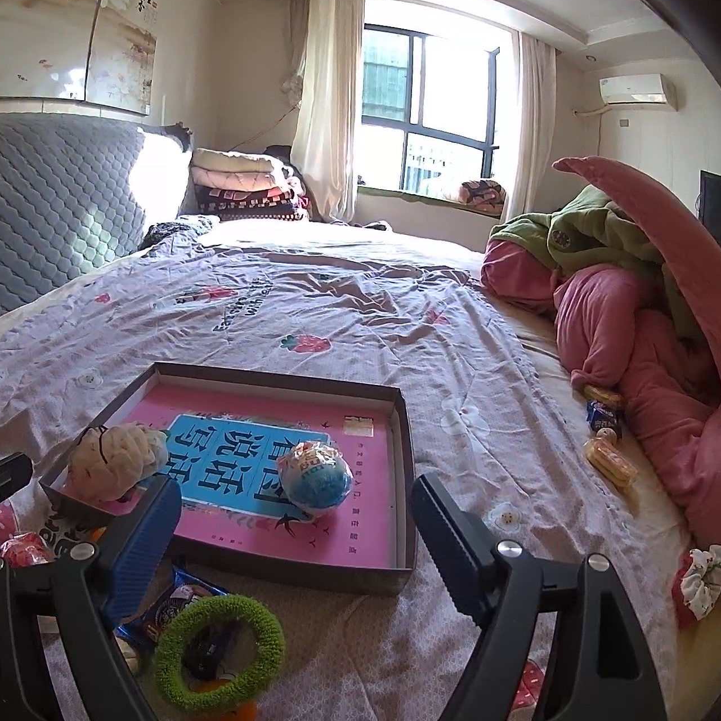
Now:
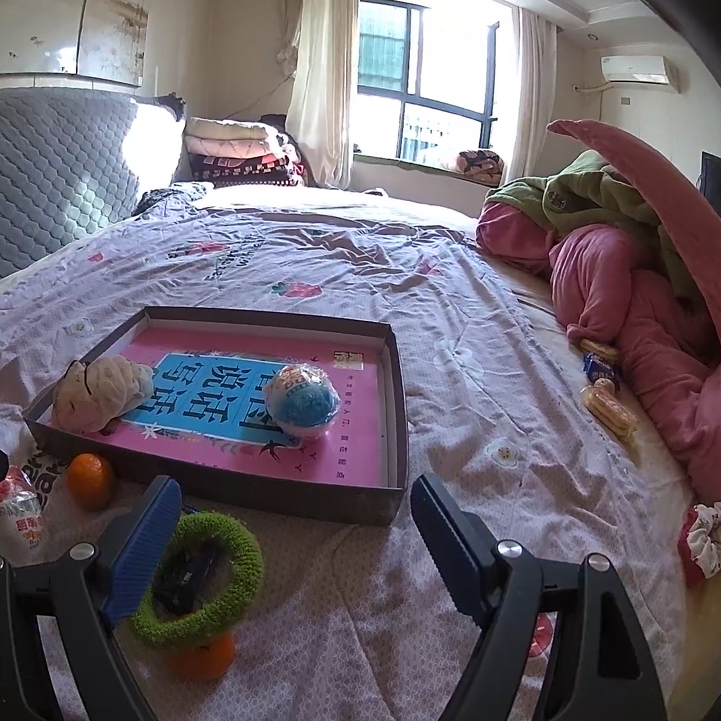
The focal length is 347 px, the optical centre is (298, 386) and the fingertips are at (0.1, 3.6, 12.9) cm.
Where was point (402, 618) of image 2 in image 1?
[407, 682]
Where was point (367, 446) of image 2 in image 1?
[377, 520]
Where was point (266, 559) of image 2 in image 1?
[285, 631]
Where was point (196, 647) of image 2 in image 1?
[225, 712]
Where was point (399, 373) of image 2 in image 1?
[409, 445]
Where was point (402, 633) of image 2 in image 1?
[407, 694]
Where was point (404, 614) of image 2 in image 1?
[410, 678]
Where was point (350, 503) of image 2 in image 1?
[362, 578]
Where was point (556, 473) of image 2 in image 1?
[556, 534]
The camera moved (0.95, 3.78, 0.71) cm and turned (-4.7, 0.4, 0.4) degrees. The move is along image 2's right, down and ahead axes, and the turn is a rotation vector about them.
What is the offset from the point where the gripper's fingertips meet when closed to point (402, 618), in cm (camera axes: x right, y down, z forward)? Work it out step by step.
In image 1: (407, 682)
Lens distortion: too large to triangulate
Estimated depth: about 14.6 cm
Right of the camera: about 5.5 cm
Down from the camera: about 12.2 cm
Offset = (right, down, depth) - fingertips = (5.5, 12.2, 14.6) - (0.1, 3.6, 12.9) = (5.4, 8.6, 1.7) cm
Would the fingertips close on that exact spot? no
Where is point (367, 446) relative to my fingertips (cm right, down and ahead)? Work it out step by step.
In image 1: (377, 520)
Lens distortion: too large to triangulate
Estimated depth: about 25.2 cm
Right of the camera = (x - centre x) * depth / focal length = (367 - 298) * 25.2 / 347 = 5.0 cm
Down from the camera = (y - centre y) * depth / focal length = (446 - 386) * 25.2 / 347 = 4.4 cm
Offset = (right, down, depth) - fingertips = (5.0, 4.4, 25.2) - (0.1, 3.6, 12.9) = (4.9, 0.8, 12.3) cm
Would the fingertips close on that exact spot? no
